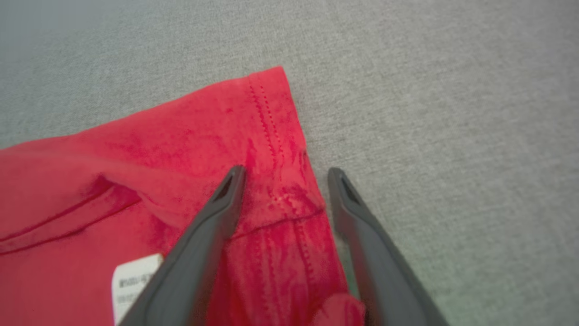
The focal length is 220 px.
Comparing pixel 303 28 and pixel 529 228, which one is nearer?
pixel 529 228

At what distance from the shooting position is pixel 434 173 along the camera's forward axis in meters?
0.090

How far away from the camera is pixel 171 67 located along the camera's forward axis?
0.136 m

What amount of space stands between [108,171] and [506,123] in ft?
0.589

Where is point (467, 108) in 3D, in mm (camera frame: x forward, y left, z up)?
(100, -83, 24)

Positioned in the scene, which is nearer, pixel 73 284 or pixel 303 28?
pixel 73 284

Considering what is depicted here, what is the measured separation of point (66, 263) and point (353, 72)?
0.531 feet

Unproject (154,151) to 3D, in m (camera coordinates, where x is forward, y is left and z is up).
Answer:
(0.105, 0.064, 0.004)

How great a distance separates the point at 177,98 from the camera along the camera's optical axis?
4.86 inches

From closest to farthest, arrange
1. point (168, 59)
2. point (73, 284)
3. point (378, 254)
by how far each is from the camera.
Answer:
point (378, 254)
point (73, 284)
point (168, 59)

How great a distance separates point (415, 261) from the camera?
7.8 cm

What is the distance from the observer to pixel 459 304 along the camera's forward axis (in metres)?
0.072

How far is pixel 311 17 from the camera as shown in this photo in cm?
14.0

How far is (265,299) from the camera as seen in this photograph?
3.06 inches

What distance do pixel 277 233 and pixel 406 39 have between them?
0.125 m

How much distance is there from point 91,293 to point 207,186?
62 mm

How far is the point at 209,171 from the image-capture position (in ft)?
0.329

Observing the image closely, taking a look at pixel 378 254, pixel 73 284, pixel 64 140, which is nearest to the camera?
pixel 378 254

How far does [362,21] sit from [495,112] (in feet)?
0.286

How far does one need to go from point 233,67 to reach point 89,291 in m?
0.125

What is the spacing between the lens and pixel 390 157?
9.5 cm

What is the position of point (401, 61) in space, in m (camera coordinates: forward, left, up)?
(0.115, -0.060, 0.052)

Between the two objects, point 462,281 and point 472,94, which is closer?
point 462,281
